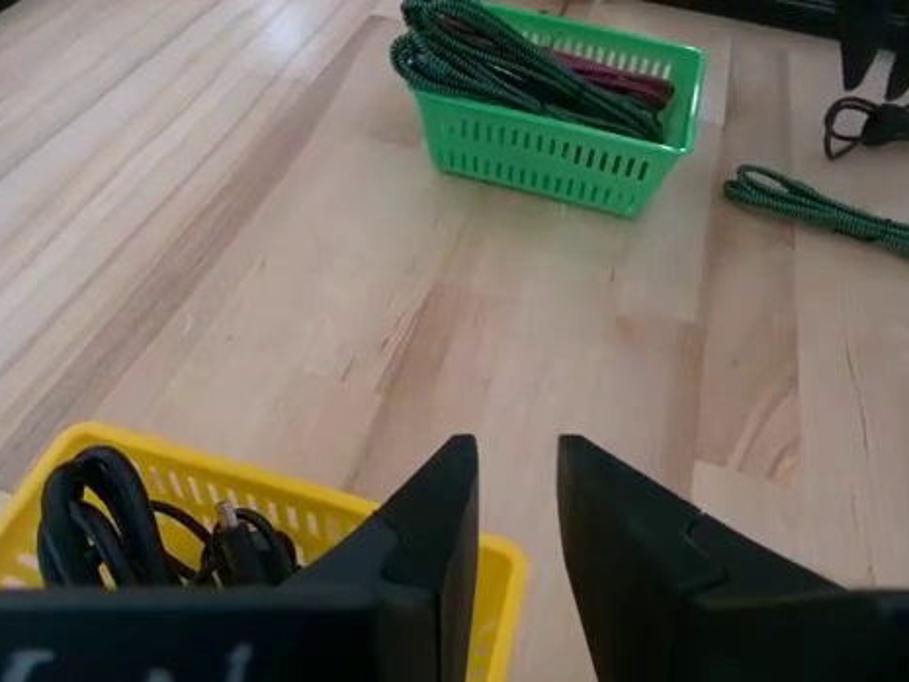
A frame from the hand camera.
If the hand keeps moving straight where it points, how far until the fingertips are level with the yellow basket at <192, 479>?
0.079 metres ahead.

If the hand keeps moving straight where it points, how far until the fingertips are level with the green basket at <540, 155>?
0.265 metres ahead.

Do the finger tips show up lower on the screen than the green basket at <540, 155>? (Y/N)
Y.

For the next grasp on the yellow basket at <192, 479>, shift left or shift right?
Looks like left.

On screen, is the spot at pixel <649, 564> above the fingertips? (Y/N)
N.

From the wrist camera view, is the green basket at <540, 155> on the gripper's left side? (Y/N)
N

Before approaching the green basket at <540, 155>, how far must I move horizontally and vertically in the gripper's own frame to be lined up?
The alignment correction needed for the green basket at <540, 155> in the gripper frame is 0.030 metres to the right and 0.042 metres up.

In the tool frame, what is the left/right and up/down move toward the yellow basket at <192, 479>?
You'd move 0.097 metres to the left and 0.050 metres down.

